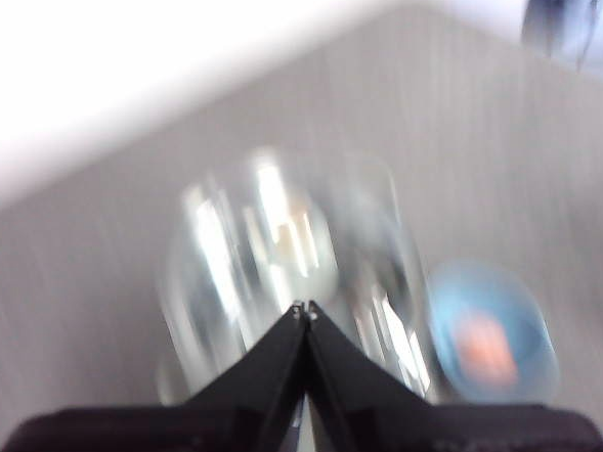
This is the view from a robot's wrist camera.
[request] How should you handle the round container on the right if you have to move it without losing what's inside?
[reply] Grip it gently by the rim and keep it level so that its contents don't spill out.
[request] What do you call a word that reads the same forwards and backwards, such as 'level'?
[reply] A word that reads the same in both directions is called a palindrome.
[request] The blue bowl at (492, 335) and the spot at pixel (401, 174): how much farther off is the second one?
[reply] 0.188 metres
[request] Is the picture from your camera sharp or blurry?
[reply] The scene is very blurry, with bright highlights smeared into streaks.
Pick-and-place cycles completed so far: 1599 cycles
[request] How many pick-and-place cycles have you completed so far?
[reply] I have completed 1599 pick-and-place cycles so far.
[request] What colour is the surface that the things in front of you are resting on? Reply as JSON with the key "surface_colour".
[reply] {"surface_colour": "grey"}
